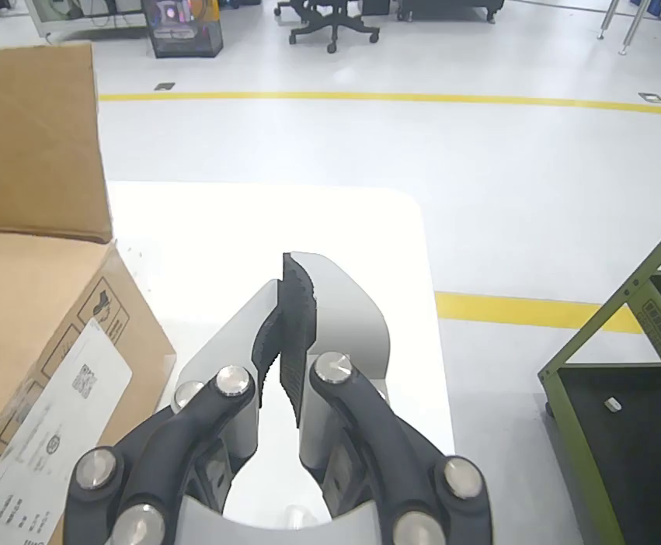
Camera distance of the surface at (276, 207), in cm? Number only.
52.2

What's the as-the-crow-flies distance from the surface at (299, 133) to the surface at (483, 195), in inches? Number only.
35.7

